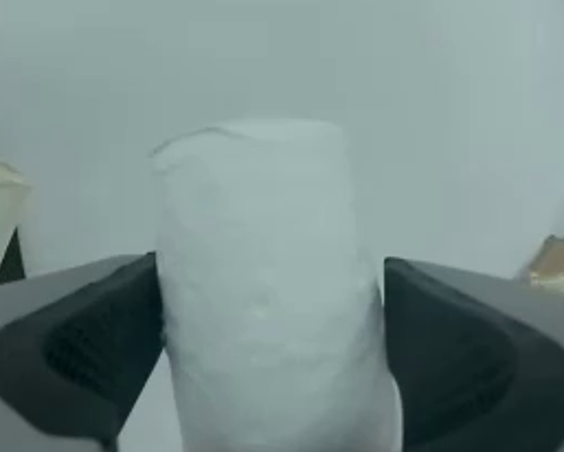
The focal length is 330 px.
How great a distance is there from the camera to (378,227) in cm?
56.1

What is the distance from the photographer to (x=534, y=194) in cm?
92.4

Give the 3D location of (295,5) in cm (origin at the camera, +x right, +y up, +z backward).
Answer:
(2.1, 32.4, -41.7)

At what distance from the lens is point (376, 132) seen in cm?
53.4

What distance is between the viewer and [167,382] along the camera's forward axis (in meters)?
0.42

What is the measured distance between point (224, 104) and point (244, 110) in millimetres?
29

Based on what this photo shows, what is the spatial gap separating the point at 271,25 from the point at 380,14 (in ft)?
0.83

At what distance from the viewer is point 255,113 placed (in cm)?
41.7

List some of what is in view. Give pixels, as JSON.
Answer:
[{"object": "new toilet paper roll", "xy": [266, 323]}]

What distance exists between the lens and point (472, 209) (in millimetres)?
718

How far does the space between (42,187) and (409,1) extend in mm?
712

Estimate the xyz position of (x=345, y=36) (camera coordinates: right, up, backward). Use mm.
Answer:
(109, 304, -474)

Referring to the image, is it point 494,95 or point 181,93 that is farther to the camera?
point 494,95

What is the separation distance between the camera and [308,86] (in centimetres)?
45.2

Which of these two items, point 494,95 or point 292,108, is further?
point 494,95

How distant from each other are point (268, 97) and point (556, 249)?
1059 mm

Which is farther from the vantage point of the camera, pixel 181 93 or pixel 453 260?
pixel 453 260

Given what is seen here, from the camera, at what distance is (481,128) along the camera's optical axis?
0.72 m
